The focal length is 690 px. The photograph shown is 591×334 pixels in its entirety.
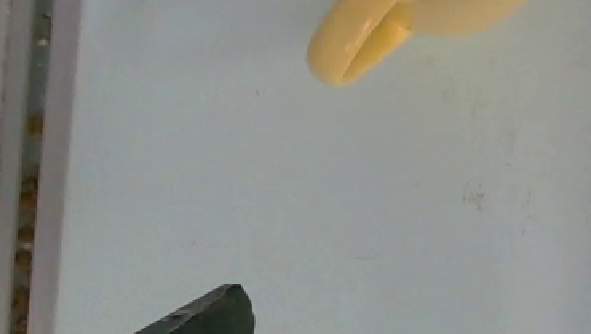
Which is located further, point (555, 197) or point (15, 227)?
point (15, 227)

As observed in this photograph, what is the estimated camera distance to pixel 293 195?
30.0 centimetres

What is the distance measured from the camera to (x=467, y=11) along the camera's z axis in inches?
8.53

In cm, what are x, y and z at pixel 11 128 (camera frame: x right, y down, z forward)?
(-11.5, -1.5, 32.2)

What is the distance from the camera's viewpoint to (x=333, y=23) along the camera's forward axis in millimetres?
210

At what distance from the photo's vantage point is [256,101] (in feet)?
0.995

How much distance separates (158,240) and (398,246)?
0.327 feet

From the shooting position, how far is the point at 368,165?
0.297 metres

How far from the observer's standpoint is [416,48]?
29.7cm

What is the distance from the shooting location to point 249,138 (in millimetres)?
303

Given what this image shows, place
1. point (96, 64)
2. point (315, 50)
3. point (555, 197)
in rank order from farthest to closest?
point (96, 64)
point (555, 197)
point (315, 50)

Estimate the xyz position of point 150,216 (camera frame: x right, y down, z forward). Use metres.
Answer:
(-0.058, 0.021, 0.305)

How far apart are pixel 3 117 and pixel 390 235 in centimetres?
16.9

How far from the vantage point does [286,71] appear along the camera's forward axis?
0.993 feet

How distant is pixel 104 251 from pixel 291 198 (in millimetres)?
79

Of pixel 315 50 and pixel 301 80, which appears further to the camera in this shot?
pixel 301 80

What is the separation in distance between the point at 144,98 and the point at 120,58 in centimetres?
1.9

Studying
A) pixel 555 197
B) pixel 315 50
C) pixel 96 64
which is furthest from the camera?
pixel 96 64

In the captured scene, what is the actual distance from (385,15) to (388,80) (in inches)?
3.44

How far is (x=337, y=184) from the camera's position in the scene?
298mm

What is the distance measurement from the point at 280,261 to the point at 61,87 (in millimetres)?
116

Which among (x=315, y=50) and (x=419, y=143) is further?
(x=419, y=143)

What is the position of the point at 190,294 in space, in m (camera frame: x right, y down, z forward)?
(-0.042, 0.054, 0.302)
